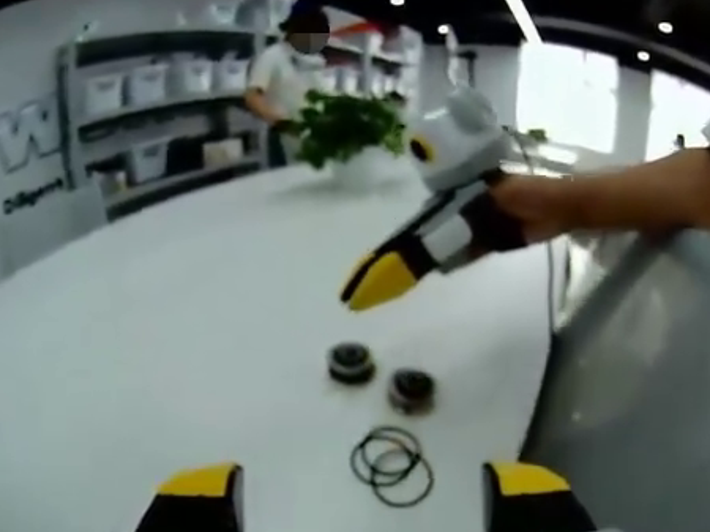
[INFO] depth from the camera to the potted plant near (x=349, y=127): 847 mm.
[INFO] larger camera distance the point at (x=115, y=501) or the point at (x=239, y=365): The point at (x=239, y=365).
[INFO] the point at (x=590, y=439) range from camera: 187 mm.
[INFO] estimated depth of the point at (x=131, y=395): 261 mm.
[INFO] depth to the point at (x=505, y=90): 4176 mm.
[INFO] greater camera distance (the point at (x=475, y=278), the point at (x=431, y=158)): The point at (x=475, y=278).
